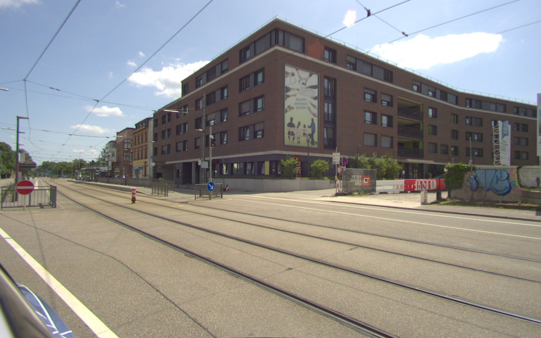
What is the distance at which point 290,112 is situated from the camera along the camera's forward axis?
29.9 m

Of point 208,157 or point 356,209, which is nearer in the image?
point 356,209

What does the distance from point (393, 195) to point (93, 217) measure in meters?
19.0

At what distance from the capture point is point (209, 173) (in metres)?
44.4

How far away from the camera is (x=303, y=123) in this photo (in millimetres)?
30885

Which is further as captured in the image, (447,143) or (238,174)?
(447,143)

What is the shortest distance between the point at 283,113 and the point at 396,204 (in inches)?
654

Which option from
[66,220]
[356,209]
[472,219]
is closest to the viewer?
[66,220]

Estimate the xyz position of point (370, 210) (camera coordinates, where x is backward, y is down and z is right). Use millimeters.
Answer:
(-12581, 1847, 4682)

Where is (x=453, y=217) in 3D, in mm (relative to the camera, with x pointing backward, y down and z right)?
(-10751, 1817, 7165)

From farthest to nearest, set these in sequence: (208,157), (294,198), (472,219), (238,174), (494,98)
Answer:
(494,98)
(208,157)
(238,174)
(294,198)
(472,219)

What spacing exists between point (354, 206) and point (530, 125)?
70623 mm

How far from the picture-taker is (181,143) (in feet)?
156

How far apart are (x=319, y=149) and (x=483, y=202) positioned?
19.5 metres

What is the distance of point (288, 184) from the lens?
27292 millimetres

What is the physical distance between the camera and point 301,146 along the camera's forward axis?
3076 centimetres

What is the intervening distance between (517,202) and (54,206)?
2204cm

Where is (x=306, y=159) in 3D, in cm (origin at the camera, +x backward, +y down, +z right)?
(-3100, -87, 450)

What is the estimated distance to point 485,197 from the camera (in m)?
15.0

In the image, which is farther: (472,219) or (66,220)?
(472,219)

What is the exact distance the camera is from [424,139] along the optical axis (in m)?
45.2

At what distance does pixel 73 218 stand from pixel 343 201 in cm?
1391

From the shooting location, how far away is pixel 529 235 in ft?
23.1
